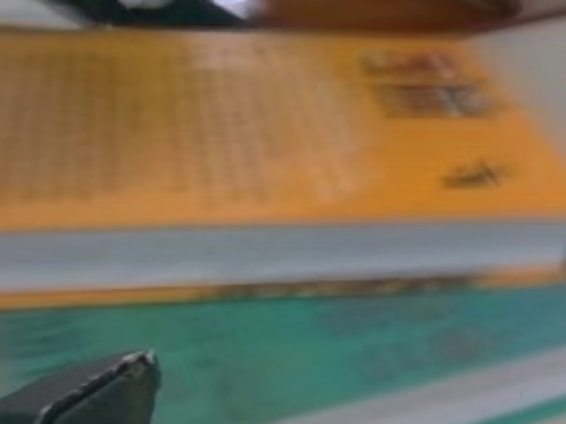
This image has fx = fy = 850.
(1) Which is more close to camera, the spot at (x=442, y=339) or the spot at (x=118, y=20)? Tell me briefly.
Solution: The spot at (x=442, y=339), by the look of it.
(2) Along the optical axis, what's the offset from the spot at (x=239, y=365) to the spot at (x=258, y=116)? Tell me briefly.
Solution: 8.6 centimeters behind.
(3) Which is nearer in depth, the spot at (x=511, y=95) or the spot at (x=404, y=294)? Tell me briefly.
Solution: The spot at (x=404, y=294) is closer.
